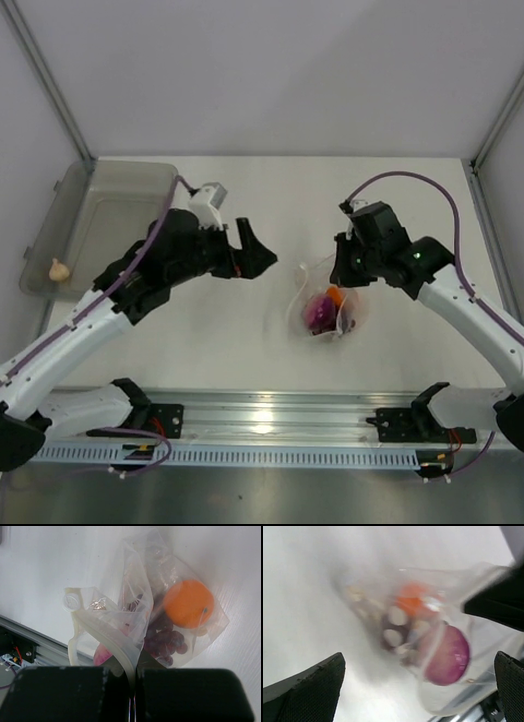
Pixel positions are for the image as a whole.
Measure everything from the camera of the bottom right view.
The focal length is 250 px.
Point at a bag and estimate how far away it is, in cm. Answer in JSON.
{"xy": [469, 592], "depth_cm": 27.6}
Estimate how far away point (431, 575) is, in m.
0.520
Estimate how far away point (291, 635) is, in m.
0.359
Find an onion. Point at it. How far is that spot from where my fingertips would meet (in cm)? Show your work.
Where the fingertips would meet: pixel (416, 653), depth ≈ 14.9 cm
Onion: pixel (447, 656), depth ≈ 29.8 cm
Ahead = object depth − fingertip depth = 29.8 − 14.9 = 14.9 cm
Right of the fingertips ≈ 3.5 cm
Down from the fingertips ≈ 2.1 cm
Distance = √(ahead² + right² + down²) = √(14.9² + 3.5² + 2.1²) = 15.4 cm
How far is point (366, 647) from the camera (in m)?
0.415
